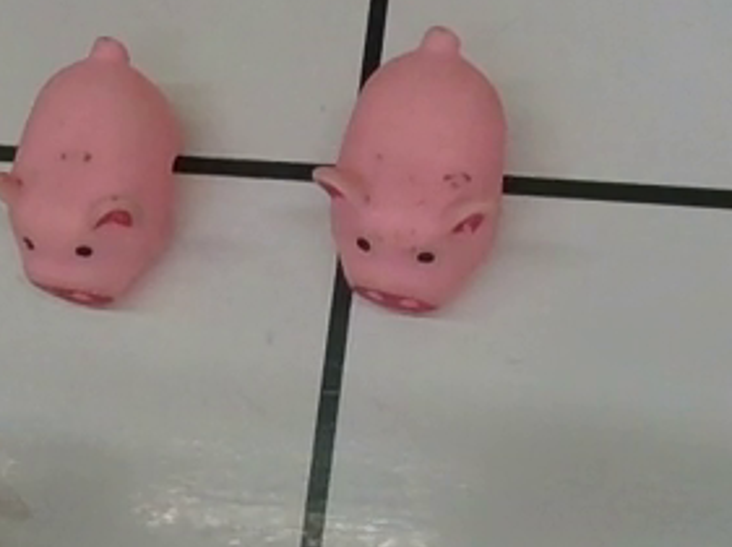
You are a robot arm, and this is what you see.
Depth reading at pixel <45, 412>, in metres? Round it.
I'd estimate 0.21 m.
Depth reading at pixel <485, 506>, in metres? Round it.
I'd estimate 0.19 m.
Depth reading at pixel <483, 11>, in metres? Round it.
I'd estimate 0.22 m.
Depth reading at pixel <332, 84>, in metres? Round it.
I'd estimate 0.22 m.
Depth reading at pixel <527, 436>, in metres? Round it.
I'd estimate 0.19 m.
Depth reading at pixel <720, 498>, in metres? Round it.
I'd estimate 0.19 m.
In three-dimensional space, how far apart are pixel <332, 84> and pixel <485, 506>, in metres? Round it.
Estimated: 0.09 m.
